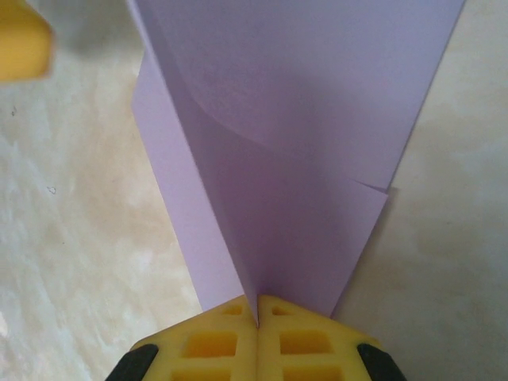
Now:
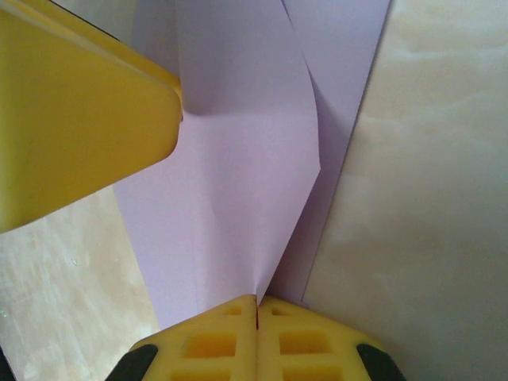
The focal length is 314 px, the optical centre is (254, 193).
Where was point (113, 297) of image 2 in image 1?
[103, 224]
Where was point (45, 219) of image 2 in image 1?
[16, 143]
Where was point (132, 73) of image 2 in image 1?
out of view
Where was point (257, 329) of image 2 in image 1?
on the gripper
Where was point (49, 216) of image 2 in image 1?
[22, 139]
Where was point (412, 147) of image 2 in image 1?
out of view
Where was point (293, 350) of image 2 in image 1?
on the gripper
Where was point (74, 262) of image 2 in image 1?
[51, 190]
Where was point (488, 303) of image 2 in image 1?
out of view
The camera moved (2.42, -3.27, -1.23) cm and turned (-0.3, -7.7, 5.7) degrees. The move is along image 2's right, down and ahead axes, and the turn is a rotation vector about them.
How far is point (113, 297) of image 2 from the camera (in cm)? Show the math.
Same point in image 1: (103, 224)
Lens distortion: small
Corrected for the turn = (103, 224) rotated by (0.3, 7.7, -5.7) degrees = (156, 233)
Shift in y = 233 - 297 = -64 px
Pixels from centre = 233 - 193 = 40 px
Depth = (focal length × move down - pixels from centre × move ahead) / shift = (314 × (-3.27) - 40 × (-1.23)) / (-64) = (-1026.78 - (-49.2)) / (-64) = -977.58 / (-64) = 15.3 cm
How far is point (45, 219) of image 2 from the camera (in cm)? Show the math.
Same point in image 1: (16, 143)
Lens distortion: small
Corrected for the turn = (16, 143) rotated by (0.3, 7.7, -5.7) degrees = (73, 166)
Shift in y = 166 - 219 = -53 px
Pixels from centre = 166 - 193 = -27 px
Depth = (focal length × move down - pixels from centre × move ahead) / shift = (314 × (-3.27) - (-27) × (-1.23)) / (-53) = (-1026.78 - 33.21) / (-53) = -1059.99 / (-53) = 20.0 cm
